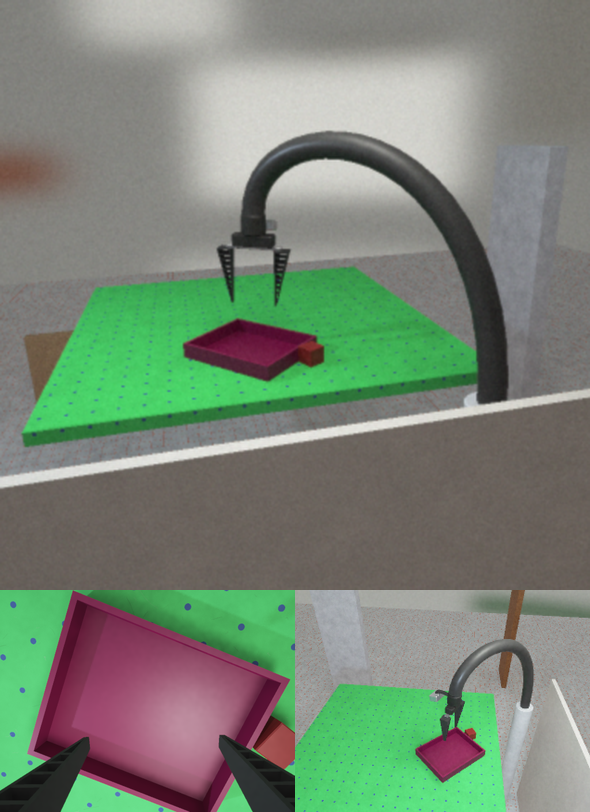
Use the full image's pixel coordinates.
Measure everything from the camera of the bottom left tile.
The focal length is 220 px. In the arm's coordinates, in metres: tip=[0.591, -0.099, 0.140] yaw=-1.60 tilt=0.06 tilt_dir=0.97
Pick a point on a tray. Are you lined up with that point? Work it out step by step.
Tray: at (150, 706)
Spot straight below the gripper: (157, 704)
Offset right in the image ≈ -0.009 m
Offset up in the image ≈ -0.003 m
Image right, in the arm's axes = (cos(yaw), sin(yaw)) = (cos(-1.60), sin(-1.60)) = (-0.029, -1.000)
Image up, in the arm's axes = (-sin(yaw), cos(yaw)) = (1.000, -0.029)
Move = offset right × image right + offset up × image up = -0.009 × (-0.029, -1.000) + (-0.003) × (1.000, -0.029) = (-0.003, 0.009) m
New position = tip + move = (0.591, -0.099) + (-0.003, 0.009) = (0.588, -0.090) m
Length of the move = √((-0.003)² + 0.009²) = 0.009 m
Lined up (within 0.02 m)? 0.009 < 0.02, so yes
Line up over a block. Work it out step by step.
Block: at (276, 743)
Spot straight below the gripper: (157, 704)
Offset right in the image ≈ 0.124 m
Offset up in the image ≈ -0.034 m
Image right, in the arm's axes = (cos(yaw), sin(yaw)) = (cos(-1.60), sin(-1.60)) = (-0.029, -1.000)
Image up, in the arm's axes = (-sin(yaw), cos(yaw)) = (1.000, -0.029)
Move = offset right × image right + offset up × image up = 0.124 × (-0.029, -1.000) + (-0.034) × (1.000, -0.029) = (-0.038, -0.123) m
New position = tip + move = (0.591, -0.099) + (-0.038, -0.123) = (0.553, -0.222) m
Length of the move = √((-0.038)² + (-0.123)²) = 0.129 m
Already lined up (within 0.02 m)? 0.129 ≥ 0.02, so no
